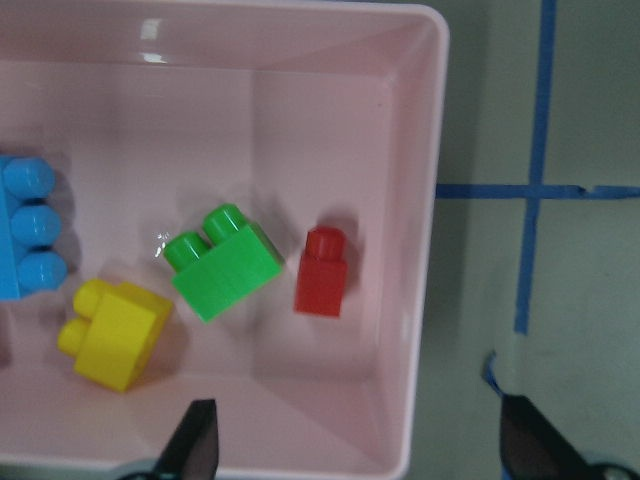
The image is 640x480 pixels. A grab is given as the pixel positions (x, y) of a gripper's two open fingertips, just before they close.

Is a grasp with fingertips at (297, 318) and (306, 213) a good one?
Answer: Yes

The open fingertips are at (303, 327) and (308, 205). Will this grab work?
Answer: Yes

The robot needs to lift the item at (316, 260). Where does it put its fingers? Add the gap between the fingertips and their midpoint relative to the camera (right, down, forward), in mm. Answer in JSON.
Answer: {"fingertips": [[300, 328], [319, 203]], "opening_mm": 90, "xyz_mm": [-9, 19, 324]}

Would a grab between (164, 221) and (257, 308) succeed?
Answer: Yes

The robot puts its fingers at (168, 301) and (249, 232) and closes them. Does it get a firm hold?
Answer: No

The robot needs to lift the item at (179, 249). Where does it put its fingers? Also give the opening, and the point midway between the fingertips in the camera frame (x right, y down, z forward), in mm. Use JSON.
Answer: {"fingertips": [[210, 193], [262, 301]], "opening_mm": 83, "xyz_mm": [-59, 6, 321]}

